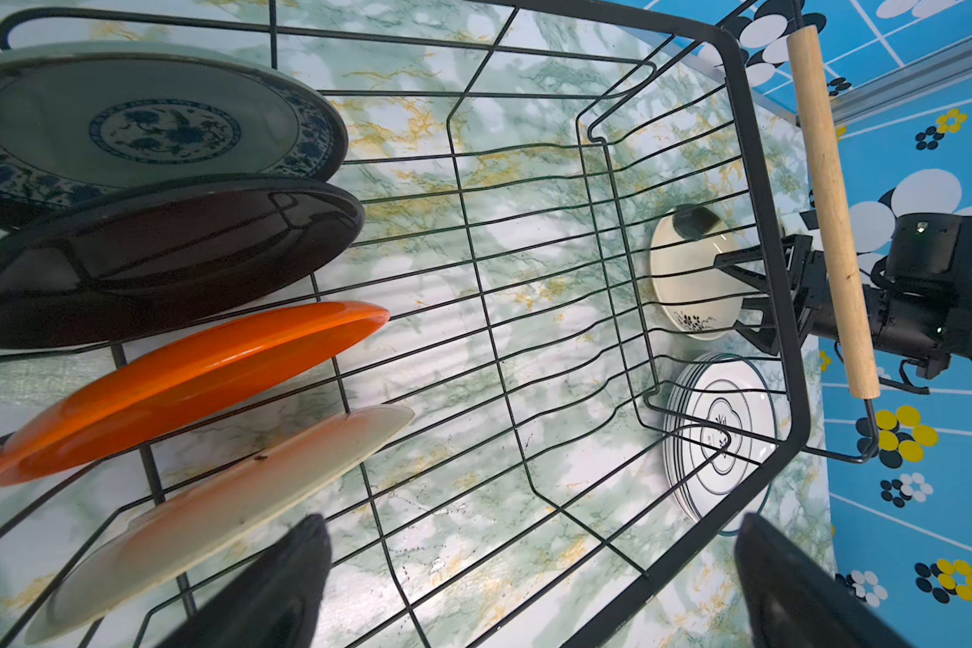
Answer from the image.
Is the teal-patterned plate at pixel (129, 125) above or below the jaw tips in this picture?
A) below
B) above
B
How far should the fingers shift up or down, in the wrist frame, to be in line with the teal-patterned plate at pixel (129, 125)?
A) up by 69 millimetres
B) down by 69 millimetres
A
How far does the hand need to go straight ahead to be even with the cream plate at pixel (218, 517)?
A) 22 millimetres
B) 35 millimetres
B
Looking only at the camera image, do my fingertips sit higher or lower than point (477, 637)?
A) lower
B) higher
B
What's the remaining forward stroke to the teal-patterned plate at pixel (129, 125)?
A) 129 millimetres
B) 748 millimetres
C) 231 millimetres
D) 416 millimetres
A
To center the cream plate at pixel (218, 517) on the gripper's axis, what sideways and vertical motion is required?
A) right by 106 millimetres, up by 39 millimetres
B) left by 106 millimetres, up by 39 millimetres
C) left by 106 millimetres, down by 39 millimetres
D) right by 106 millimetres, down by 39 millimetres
C
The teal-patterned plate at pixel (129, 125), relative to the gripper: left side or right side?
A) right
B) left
B
